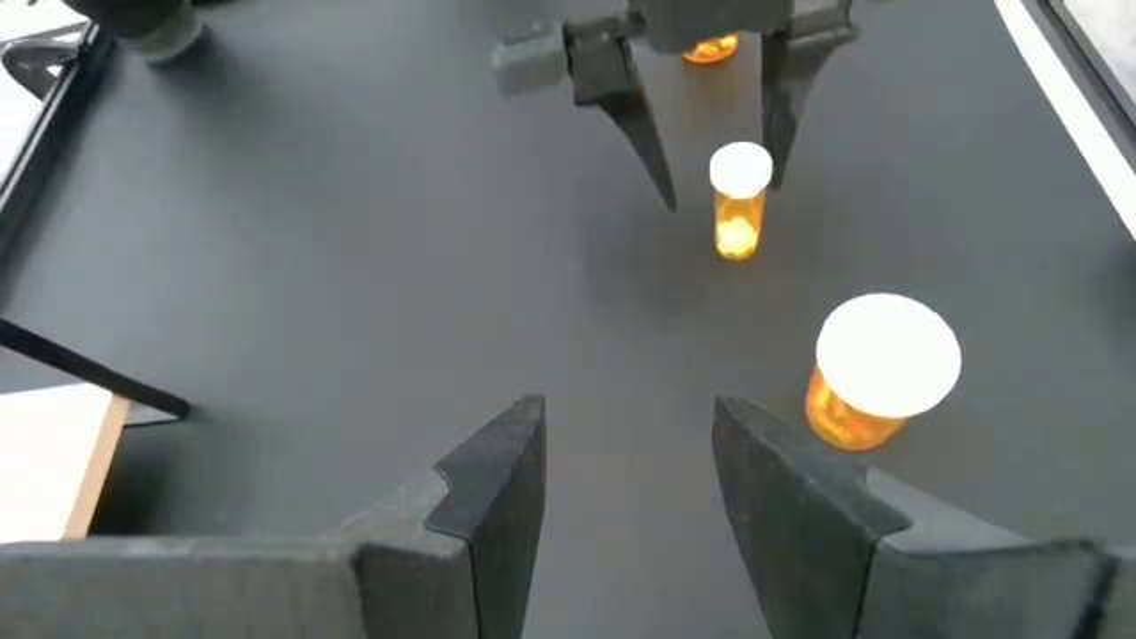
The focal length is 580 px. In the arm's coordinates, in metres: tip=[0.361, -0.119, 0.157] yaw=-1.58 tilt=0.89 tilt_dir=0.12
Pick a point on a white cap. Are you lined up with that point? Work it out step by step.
White cap: at (890, 354)
Where the gripper would land if it went straight down: (660, 556)
Error right in the image ≈ 0.087 m
Error up in the image ≈ 0.055 m
Image right, in the arm's axes = (cos(yaw), sin(yaw)) = (cos(-1.58), sin(-1.58)) = (-0.009, -1.000)
Image up, in the arm's axes = (-sin(yaw), cos(yaw)) = (1.000, -0.009)
Move = error right × image right + error up × image up = 0.087 × (-0.009, -1.000) + 0.055 × (1.000, -0.009) = (0.054, -0.087) m
New position = tip + move = (0.361, -0.119) + (0.054, -0.087) = (0.415, -0.206) m
Length of the move = √(0.054² + (-0.087)²) = 0.102 m
Lined up (within 0.02 m)? 0.102 ≥ 0.02, so no
